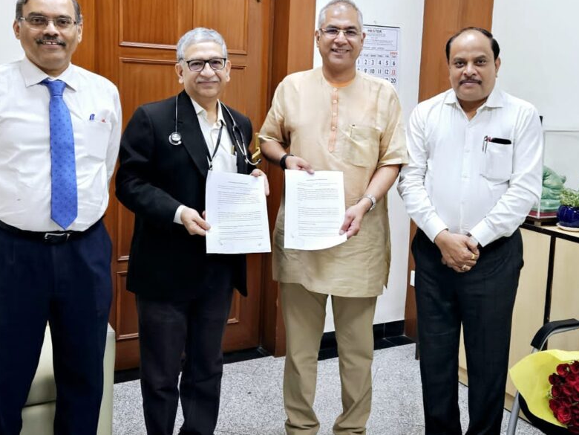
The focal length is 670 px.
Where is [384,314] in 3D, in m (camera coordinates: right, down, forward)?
(0.55, 0.55, 3.92)

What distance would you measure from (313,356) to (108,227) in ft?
3.97

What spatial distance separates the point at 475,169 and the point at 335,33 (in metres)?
0.67

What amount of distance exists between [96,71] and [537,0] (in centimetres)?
221

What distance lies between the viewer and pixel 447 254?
2.29 m

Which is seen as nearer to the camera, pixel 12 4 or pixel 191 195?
pixel 191 195

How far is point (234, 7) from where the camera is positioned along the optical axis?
3.32 m

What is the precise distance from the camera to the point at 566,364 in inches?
82.5

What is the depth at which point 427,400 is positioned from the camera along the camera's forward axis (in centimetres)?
251

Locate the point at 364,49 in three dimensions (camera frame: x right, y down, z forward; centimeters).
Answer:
(40, -89, 356)

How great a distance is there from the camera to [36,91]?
6.32ft

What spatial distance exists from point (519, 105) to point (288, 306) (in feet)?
3.57

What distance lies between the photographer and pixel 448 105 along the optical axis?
2.40 meters

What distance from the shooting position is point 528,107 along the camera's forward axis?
7.66ft

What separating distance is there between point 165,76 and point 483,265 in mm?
1752

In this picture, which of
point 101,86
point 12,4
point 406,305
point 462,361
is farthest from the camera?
point 406,305

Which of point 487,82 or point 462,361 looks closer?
point 487,82

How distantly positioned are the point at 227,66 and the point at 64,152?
603 millimetres

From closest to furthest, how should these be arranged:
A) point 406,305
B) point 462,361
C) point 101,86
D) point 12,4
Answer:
point 101,86 → point 12,4 → point 462,361 → point 406,305

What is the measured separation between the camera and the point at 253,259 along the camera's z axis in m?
3.60

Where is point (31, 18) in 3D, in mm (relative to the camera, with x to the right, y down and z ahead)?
(-727, -558, 1862)

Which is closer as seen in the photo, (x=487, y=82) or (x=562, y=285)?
(x=487, y=82)

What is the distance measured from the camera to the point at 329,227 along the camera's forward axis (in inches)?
91.5
